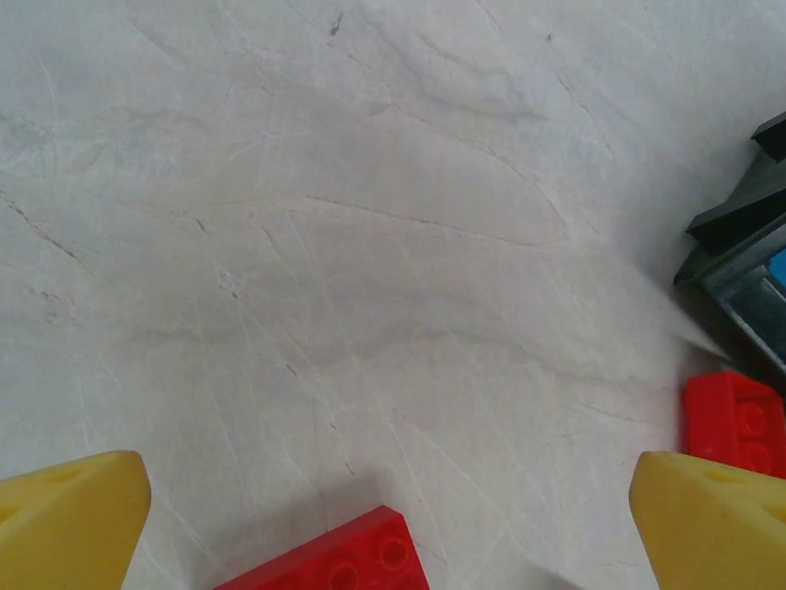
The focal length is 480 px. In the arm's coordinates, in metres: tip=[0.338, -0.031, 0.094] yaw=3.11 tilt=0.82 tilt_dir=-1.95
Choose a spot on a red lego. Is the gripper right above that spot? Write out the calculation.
Red lego: at (370, 553)
Going straight down, the gripper lands at: (311, 466)
Error right in the picture ≈ 0.014 m
Error up in the picture ≈ -0.024 m
Picture right, in the arm's axes = (cos(yaw), sin(yaw)) = (cos(3.11), sin(3.11)) = (-1.000, 0.032)
Picture up, in the arm's axes = (-sin(yaw), cos(yaw)) = (-0.032, -1.000)
Move = error right × picture right + error up × picture up = 0.014 × (-1.000, 0.032) + (-0.024) × (-0.032, -1.000) = (-0.013, 0.024) m
Goal = tip + move = (0.338, -0.031) + (-0.013, 0.024) = (0.325, -0.007) m
Distance to move = √((-0.013)² + 0.024²) = 0.027 m
Lined up (within 0.02 m)? 0.027 ≥ 0.02, so no
